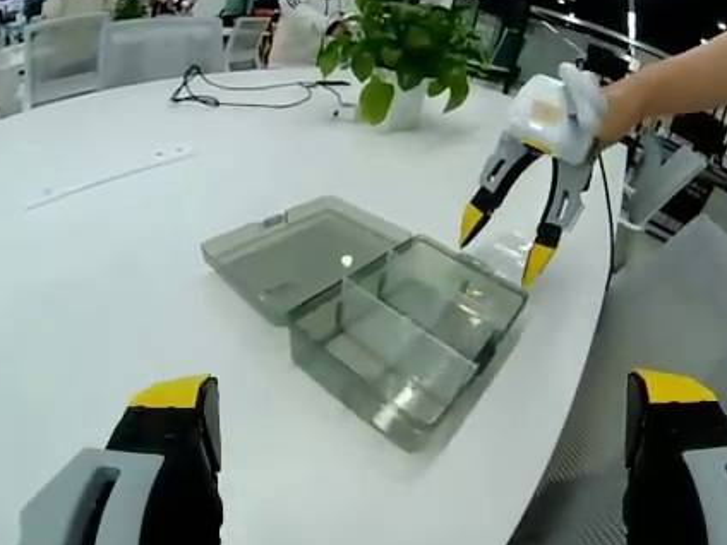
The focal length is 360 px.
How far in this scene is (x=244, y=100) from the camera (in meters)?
0.76

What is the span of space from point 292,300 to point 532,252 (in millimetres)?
216

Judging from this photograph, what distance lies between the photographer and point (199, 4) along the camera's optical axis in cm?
267.9

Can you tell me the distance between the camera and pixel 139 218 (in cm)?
35.2

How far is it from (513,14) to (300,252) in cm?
203.3

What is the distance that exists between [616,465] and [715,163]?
3329 millimetres

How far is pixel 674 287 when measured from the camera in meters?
0.26

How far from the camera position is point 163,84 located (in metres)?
0.81

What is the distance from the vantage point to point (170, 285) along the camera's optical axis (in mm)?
290

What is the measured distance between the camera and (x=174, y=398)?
9.0 cm

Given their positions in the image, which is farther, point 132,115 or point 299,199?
point 132,115

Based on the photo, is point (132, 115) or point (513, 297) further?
point (132, 115)

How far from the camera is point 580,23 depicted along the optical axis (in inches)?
140.05

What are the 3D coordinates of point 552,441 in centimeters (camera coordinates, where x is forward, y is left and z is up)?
(22.0, -13.2, -13.1)

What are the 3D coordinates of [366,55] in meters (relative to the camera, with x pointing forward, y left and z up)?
(0.608, 0.007, 0.415)

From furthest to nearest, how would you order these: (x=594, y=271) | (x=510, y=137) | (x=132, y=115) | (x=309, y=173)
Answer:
(x=132, y=115) > (x=309, y=173) > (x=594, y=271) > (x=510, y=137)

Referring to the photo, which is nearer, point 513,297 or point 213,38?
point 513,297

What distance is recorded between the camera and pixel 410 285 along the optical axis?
34.1 cm

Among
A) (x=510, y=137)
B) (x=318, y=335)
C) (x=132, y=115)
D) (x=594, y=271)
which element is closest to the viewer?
(x=318, y=335)

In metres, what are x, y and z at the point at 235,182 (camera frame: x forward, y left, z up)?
(0.447, 0.172, 0.113)

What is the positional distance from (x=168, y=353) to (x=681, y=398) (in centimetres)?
28.9

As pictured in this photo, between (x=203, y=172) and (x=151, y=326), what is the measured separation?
27.5 centimetres

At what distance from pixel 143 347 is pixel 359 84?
1060 millimetres
